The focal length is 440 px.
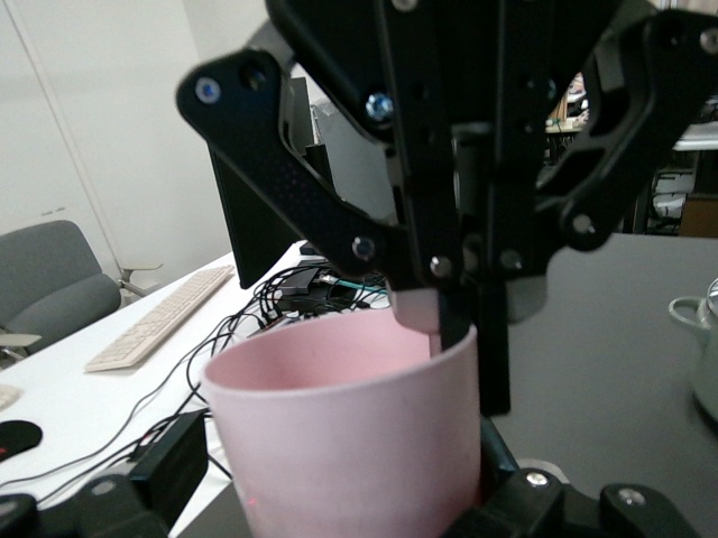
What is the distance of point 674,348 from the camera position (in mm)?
648

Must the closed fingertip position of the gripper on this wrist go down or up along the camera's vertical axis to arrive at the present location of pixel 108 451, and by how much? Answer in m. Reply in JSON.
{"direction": "down", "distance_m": 0.205}

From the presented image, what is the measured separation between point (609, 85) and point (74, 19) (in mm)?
2422

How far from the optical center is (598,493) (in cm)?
46.0

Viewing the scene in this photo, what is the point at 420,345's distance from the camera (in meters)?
0.149

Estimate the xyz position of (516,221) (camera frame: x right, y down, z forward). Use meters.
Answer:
(0.038, -0.013, 0.106)

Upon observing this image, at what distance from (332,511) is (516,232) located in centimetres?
7.9

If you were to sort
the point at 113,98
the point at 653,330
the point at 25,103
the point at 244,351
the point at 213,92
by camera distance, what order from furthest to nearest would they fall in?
the point at 113,98 → the point at 25,103 → the point at 653,330 → the point at 244,351 → the point at 213,92

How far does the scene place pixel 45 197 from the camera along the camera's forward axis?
5.987 ft

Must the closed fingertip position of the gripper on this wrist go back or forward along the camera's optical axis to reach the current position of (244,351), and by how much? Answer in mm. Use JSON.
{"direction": "back", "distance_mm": 24}

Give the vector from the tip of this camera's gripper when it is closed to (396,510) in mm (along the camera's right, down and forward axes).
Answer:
(18, -8, -65)

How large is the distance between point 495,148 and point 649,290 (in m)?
0.859

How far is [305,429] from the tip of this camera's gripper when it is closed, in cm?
7.8

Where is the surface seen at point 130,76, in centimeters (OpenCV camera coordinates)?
(-111.3, -94.5, 206.6)

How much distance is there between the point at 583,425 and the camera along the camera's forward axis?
546 millimetres

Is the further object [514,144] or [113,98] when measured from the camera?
[113,98]

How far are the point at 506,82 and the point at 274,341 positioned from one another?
0.105m

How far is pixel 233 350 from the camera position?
5.40 inches

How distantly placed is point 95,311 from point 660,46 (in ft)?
6.290

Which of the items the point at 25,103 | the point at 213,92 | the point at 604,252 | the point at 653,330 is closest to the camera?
the point at 213,92

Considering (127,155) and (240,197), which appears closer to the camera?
(240,197)

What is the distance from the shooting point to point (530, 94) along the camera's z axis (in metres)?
0.096

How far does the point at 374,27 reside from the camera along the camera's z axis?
95 millimetres

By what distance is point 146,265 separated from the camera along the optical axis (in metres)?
1.803

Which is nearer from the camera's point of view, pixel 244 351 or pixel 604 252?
pixel 244 351

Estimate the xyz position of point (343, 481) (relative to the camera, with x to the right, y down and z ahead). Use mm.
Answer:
(-4, 46, 96)

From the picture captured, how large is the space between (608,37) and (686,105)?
25 mm
